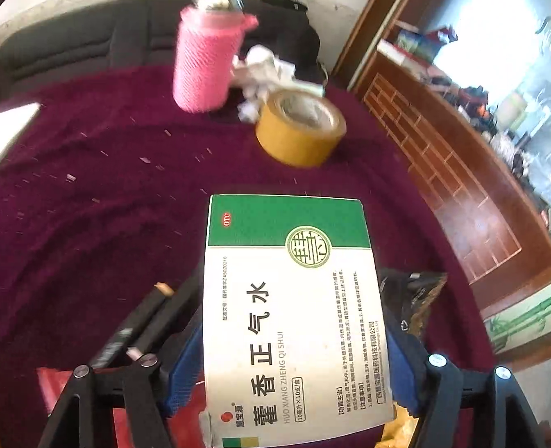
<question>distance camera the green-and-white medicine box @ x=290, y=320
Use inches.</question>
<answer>Estimated at 3.3 in.</answer>
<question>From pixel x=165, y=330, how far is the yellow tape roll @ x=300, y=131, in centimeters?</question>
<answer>It comes to 23.3 cm.</answer>
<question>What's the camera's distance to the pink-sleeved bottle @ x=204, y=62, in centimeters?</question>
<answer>Depth: 25.5 cm.</answer>
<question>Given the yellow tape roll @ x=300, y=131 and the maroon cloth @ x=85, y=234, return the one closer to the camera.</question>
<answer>The maroon cloth, it seems.</answer>
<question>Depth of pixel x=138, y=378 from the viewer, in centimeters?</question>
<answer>Approximately 6.0 cm.</answer>
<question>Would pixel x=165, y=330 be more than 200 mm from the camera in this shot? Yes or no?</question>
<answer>No.</answer>
